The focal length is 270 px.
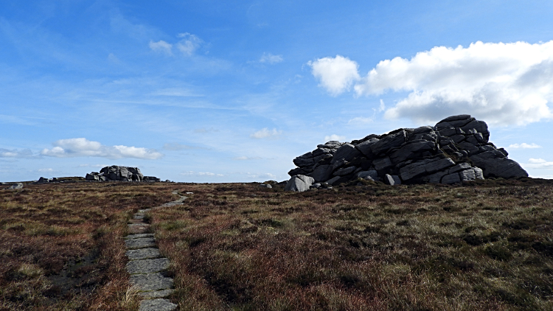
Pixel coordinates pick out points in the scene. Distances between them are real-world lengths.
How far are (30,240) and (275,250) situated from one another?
11.2m

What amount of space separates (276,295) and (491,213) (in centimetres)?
1791

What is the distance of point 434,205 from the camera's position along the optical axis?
23047 mm

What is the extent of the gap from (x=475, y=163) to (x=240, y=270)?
192ft

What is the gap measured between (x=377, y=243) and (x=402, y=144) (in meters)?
45.4

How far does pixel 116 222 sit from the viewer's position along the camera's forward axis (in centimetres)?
1698

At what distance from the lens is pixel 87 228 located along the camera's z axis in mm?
15500

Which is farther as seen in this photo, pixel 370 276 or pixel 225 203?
pixel 225 203

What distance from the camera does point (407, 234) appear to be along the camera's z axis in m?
13.3

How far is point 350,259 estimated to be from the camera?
990 centimetres

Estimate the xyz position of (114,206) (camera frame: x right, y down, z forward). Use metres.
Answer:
(-15.07, 4.77, 25.31)

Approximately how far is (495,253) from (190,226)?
46.4 feet

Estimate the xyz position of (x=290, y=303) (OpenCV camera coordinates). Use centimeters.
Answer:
(33, 344, 633)

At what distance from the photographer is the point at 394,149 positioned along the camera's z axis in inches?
2050

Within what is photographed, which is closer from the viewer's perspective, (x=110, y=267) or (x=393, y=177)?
(x=110, y=267)

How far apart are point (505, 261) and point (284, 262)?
7558mm

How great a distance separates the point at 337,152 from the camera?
59.5 meters

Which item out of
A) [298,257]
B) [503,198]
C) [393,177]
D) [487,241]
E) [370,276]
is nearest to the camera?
[370,276]

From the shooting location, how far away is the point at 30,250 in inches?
418

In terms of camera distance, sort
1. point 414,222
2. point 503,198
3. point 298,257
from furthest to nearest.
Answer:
point 503,198 > point 414,222 > point 298,257

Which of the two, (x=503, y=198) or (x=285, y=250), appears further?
(x=503, y=198)

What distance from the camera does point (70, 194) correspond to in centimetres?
3562

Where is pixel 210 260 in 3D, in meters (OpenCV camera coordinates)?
(-2.27, 3.62, 9.37)
